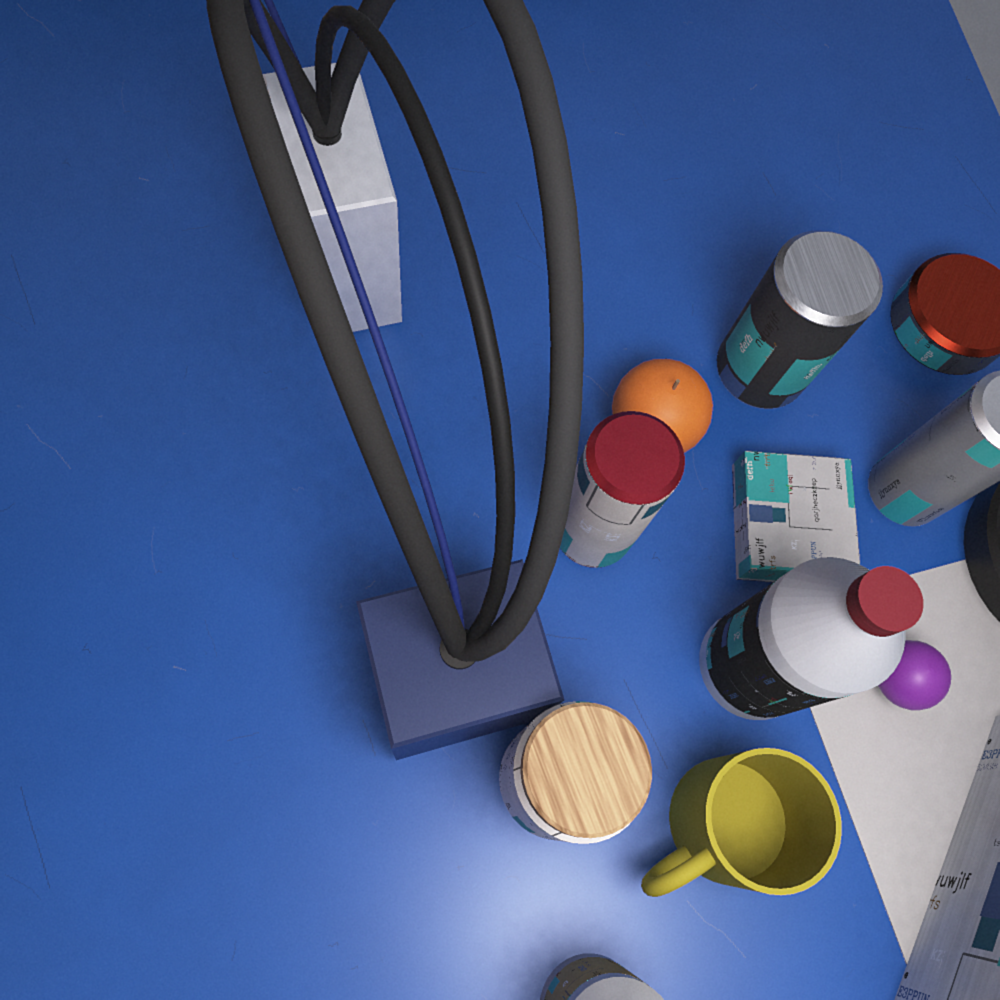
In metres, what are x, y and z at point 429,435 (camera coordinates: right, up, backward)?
(-0.048, 0.044, -0.619)

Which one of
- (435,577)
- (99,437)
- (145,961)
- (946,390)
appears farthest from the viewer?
(946,390)

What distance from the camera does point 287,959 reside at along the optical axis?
0.508 meters

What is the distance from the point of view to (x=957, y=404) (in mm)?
527

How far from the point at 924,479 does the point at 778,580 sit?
15.5 centimetres

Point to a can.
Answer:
[798,318]

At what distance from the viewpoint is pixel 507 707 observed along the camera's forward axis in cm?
46.8

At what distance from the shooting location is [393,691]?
467 millimetres

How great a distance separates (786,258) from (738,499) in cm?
15.8

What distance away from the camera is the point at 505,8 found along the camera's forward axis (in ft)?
1.079

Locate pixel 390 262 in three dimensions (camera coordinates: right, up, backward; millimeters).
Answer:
(-68, 148, -572)

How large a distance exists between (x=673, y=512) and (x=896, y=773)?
0.211 meters

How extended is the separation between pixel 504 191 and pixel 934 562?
405mm

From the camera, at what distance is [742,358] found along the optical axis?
607mm

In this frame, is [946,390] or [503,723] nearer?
[503,723]

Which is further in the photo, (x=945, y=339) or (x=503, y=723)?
(x=945, y=339)

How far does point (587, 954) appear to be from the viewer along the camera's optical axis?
517 millimetres

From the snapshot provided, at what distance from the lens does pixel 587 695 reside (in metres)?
0.569
